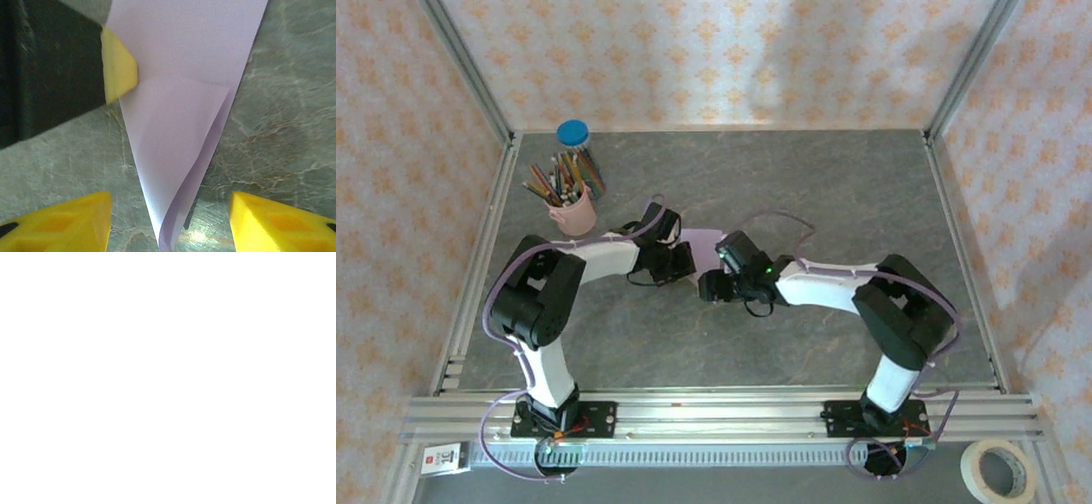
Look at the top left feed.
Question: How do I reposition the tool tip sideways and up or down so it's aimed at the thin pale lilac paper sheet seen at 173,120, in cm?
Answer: right 0 centimeters, then up 2 centimeters

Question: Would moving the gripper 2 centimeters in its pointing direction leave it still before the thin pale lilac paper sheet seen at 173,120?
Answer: yep

